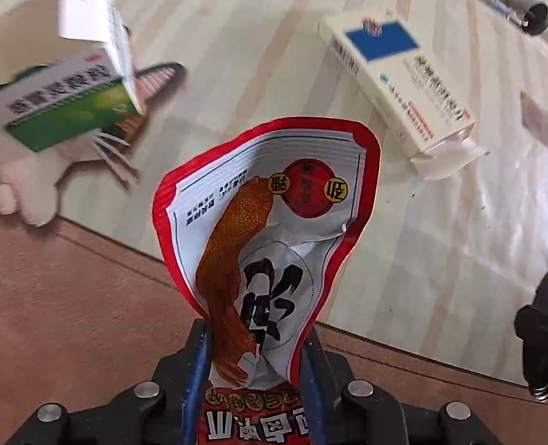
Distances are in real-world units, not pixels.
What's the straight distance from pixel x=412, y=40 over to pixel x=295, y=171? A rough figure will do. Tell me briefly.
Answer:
Straight-line distance, pixel x=412, y=40 to pixel x=295, y=171: 26 cm.
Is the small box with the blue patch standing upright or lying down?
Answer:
It is lying down on the light surface.
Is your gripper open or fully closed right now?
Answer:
Partly open, around the packet
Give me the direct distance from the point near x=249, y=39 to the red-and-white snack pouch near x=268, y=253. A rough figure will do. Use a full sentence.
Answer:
Between the point near x=249, y=39 and the red-and-white snack pouch near x=268, y=253, the distance is 22 cm.
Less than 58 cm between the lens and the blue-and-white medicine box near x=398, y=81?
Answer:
yep
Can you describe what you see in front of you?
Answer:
A red-edged white packet with a picture of brown food and dark lettering is at my gripper. Behind it, a white box with a blue patch and a green-and-white box rest on a pale, streaky surface. A reddish-brown area runs along the lower part of the view.
